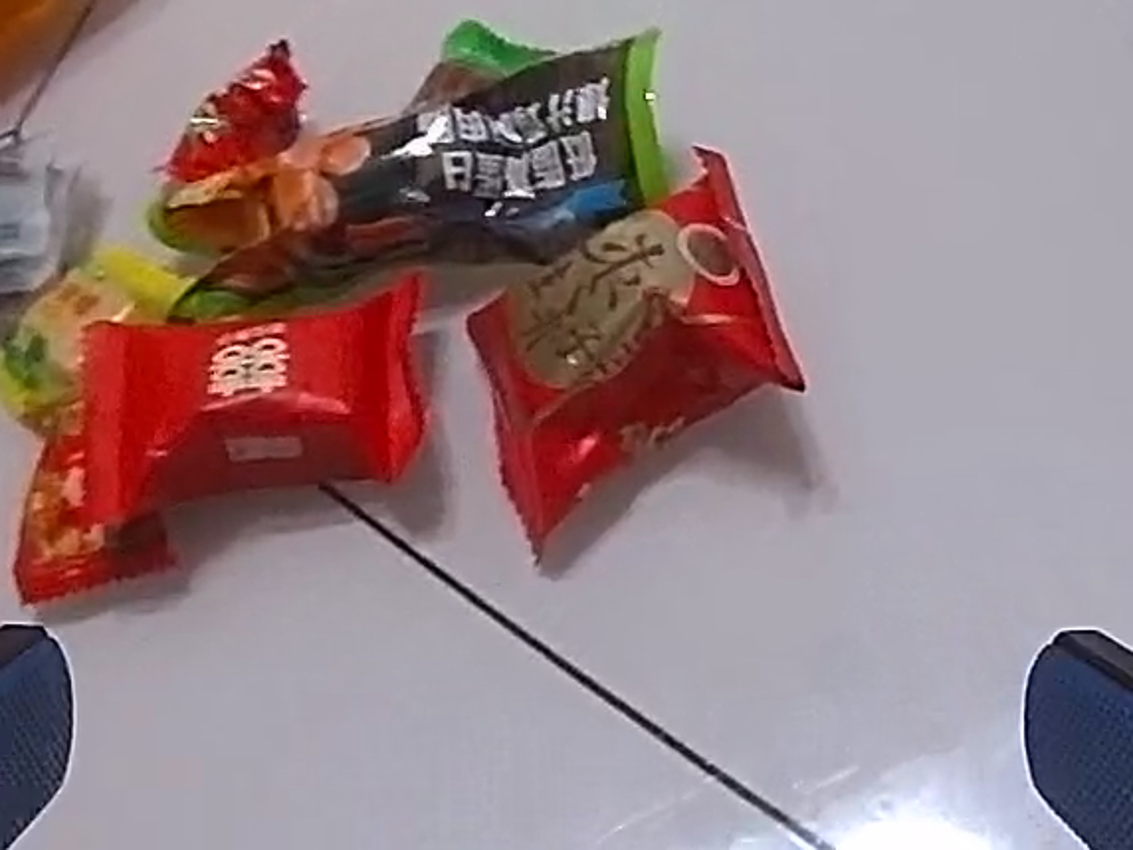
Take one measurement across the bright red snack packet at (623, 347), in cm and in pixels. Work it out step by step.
Physical span ≈ 3.7 cm
Edge pixels: (568, 256), (675, 432)
Span in pixels = √((675 - 568)² + (432 - 256)²) = 206 px
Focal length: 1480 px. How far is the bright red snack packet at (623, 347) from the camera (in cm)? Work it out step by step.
Distance from the camera = focal length · physical span / span in pixels = 1480 · 3.7 / 206 = 26.6 cm
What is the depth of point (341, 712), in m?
0.248
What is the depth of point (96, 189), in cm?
35.1
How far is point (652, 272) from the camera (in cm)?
24.8
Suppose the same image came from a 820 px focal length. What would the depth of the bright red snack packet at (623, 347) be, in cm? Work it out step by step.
Distance from the camera = focal length · physical span / span in pixels = 820 · 3.7 / 206 = 14.7 cm
